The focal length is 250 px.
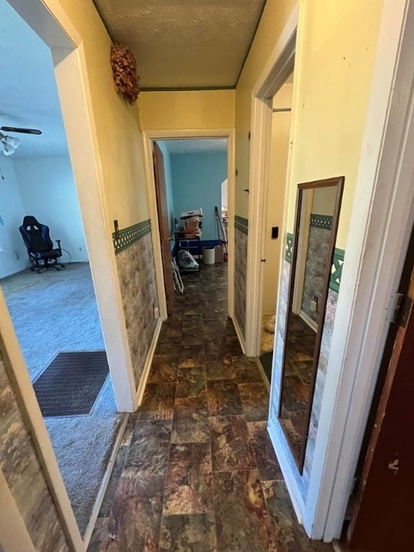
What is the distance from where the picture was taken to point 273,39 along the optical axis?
143cm

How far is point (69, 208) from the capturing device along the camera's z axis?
636 cm

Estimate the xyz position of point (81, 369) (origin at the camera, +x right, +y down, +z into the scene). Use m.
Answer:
(-1.13, 0.85, 2.17)

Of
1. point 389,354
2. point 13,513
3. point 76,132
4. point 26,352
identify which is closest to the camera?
point 13,513

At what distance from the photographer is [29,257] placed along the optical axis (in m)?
5.92

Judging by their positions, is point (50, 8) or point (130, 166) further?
point (130, 166)

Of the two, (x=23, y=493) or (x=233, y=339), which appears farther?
(x=233, y=339)

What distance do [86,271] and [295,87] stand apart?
212 inches

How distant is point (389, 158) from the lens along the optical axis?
0.63 m

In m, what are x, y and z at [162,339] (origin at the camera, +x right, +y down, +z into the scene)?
(-0.48, 0.71, 2.68)

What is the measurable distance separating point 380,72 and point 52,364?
2.77 meters

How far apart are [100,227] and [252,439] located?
1.54 metres

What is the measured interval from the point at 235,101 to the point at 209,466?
118 inches

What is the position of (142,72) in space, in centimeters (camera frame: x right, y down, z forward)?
(-53, -165, 221)

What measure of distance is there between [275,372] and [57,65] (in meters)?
1.87

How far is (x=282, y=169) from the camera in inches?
108

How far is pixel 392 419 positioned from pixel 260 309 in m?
1.42

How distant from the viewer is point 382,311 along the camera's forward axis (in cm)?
72

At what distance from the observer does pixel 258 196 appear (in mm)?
1950

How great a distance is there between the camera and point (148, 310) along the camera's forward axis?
239 cm

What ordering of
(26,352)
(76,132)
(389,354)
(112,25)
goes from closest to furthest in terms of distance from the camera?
(389,354), (76,132), (112,25), (26,352)

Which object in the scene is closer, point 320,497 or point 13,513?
point 13,513

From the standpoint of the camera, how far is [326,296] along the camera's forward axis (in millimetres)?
915
